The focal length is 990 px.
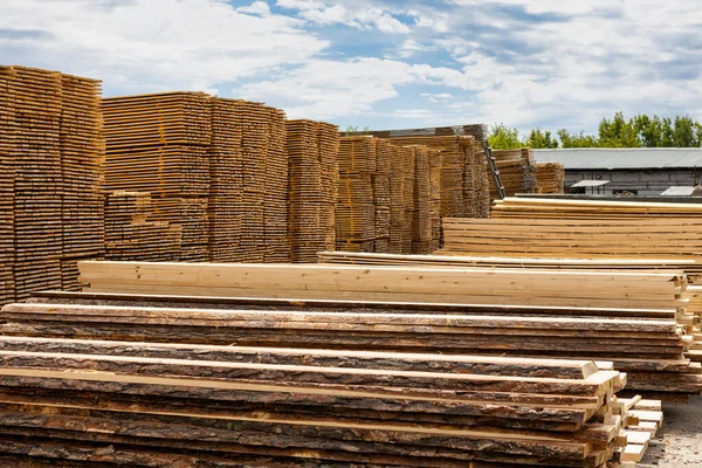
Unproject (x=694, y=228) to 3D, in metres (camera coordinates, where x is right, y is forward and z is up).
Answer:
(5.05, 14.60, 0.08)

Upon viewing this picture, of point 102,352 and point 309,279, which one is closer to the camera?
point 102,352

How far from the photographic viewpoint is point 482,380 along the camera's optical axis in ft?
21.5

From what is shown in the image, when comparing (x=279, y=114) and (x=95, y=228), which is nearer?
(x=95, y=228)

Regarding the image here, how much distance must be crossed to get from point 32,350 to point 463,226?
9328mm

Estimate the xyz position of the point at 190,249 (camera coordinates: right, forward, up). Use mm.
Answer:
(-2373, 14633, -233)

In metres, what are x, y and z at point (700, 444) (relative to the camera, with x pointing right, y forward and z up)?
(3.32, 9.42, -1.99)

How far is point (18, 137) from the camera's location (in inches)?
444

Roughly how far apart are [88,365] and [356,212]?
13.3m

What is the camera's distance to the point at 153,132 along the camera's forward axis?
47.2ft

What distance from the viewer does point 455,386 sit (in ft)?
21.6

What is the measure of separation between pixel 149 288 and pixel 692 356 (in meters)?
6.09

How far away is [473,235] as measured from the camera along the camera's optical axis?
1595cm

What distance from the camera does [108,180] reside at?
14.7 metres

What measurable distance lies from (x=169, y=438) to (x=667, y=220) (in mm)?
9895

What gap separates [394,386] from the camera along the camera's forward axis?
667cm

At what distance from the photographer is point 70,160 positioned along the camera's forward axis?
12.0 metres

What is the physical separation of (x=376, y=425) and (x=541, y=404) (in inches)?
44.4

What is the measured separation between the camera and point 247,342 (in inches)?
358

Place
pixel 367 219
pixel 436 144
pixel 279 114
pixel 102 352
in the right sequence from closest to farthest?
1. pixel 102 352
2. pixel 279 114
3. pixel 367 219
4. pixel 436 144

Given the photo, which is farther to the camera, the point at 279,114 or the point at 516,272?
the point at 279,114

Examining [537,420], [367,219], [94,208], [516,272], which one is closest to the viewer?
[537,420]

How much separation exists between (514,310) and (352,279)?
75.7 inches
